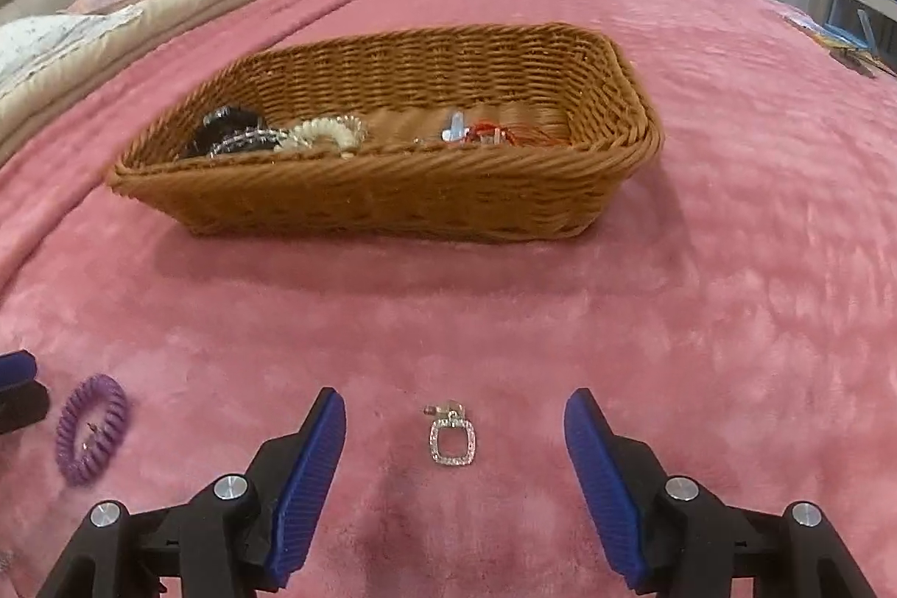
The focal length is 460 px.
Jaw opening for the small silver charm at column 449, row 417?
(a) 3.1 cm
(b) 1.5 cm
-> b
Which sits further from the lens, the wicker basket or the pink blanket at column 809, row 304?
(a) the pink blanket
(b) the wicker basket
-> b
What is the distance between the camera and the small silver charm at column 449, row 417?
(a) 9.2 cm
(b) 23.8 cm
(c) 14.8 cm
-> c
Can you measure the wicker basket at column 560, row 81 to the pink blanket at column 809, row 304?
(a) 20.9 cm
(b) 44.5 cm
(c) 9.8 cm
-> a
